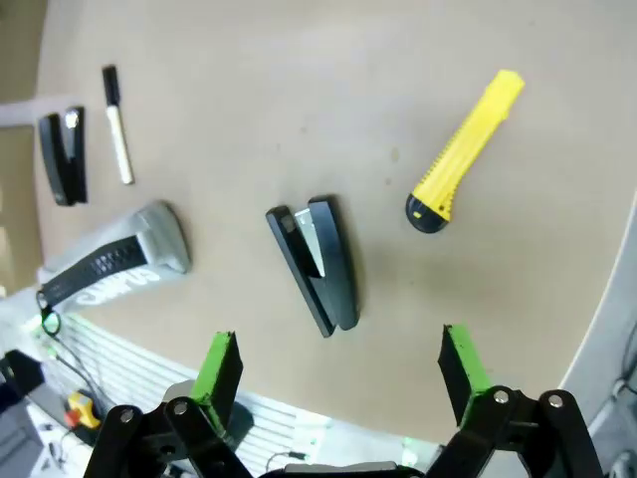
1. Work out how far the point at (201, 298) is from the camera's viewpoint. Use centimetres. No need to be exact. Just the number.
37
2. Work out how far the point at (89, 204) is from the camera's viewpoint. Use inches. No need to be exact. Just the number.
15
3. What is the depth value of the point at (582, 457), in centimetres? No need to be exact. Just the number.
6
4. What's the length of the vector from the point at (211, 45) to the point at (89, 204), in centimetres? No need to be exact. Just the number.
25
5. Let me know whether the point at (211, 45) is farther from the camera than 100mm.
yes
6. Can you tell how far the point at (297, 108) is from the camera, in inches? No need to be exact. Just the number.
11
